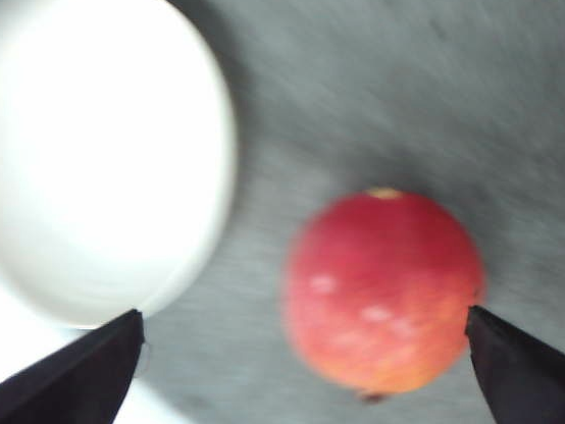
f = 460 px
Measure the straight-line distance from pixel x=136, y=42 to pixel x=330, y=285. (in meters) It's about 0.19 m.
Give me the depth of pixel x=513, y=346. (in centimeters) The camera is 10 cm from pixel x=513, y=346.
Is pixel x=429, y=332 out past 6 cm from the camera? Yep
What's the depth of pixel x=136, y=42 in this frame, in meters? Depth: 0.27 m.
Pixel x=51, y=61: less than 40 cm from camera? Yep
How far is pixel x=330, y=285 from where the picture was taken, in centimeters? Depth: 16 cm.
